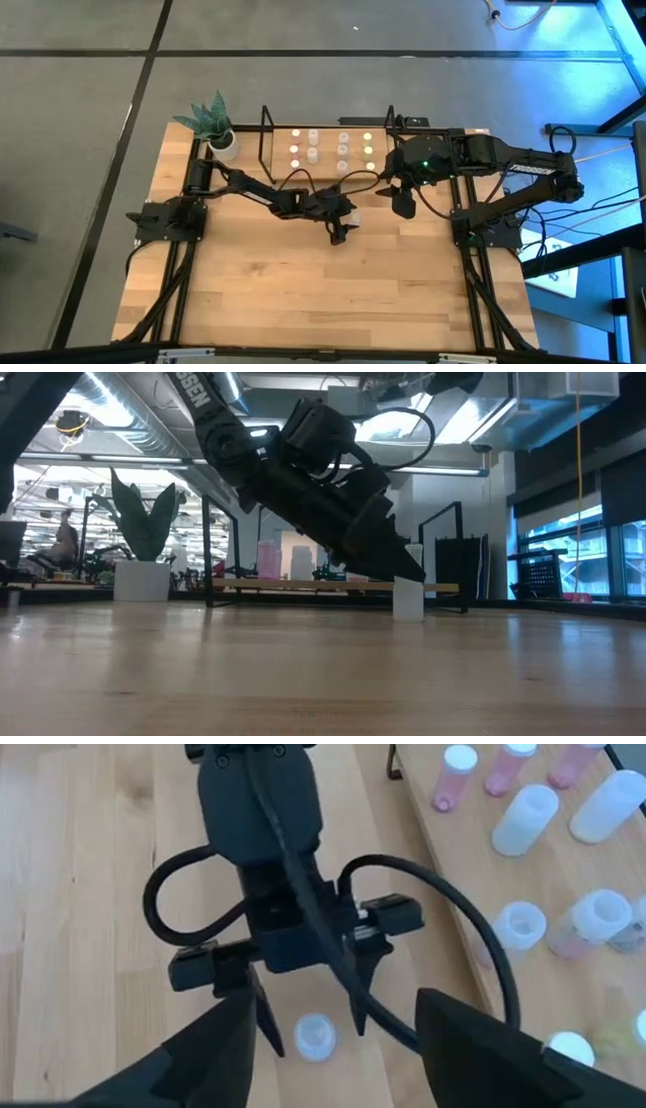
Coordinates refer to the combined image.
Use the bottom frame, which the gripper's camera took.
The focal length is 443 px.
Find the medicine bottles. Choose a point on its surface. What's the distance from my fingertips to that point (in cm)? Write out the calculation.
Where the fingertips would meet: at (336, 1002), depth ≈ 10.9 cm
Medicine bottles: at (541, 817), depth ≈ 34.6 cm
Forward = object depth - fingertip depth = 34.6 - 10.9 = 23.7 cm
Right of the fingertips ≈ 18.6 cm
Down from the fingertips ≈ -10.5 cm
Total distance = √(forward² + right² + down²) = √(23.7² + 18.6² + (-10.5)²) = 31.9 cm
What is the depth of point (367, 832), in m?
0.471
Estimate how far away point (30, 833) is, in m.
0.504
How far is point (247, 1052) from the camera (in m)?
0.087
